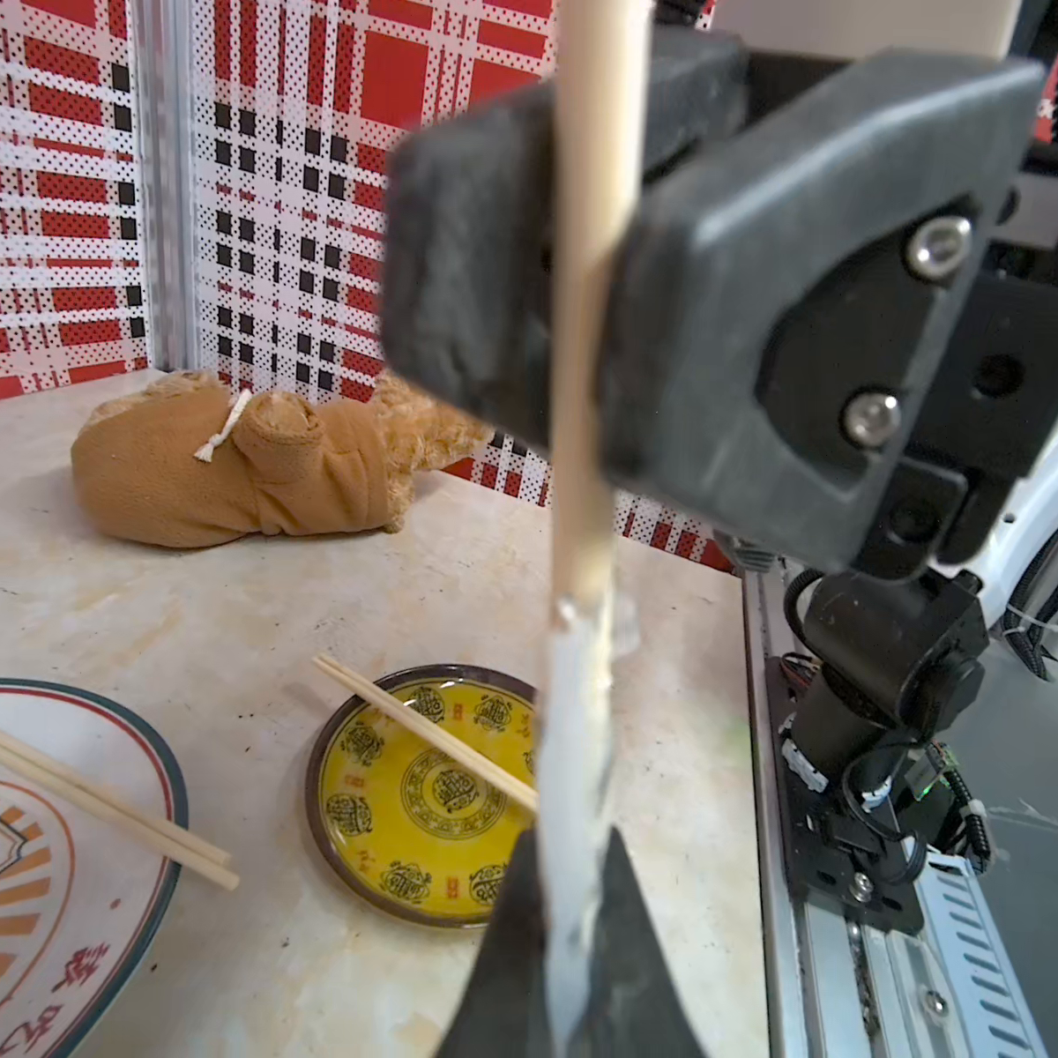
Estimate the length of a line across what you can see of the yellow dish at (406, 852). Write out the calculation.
Actual size ~ 13.7 cm
Opposite edges: (412, 922), (429, 666)
Apparent size = sqrt((429 - 412)**2 + (922 - 666)**2) = 257 px
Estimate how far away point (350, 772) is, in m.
0.305
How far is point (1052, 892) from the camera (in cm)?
36.4
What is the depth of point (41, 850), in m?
0.241
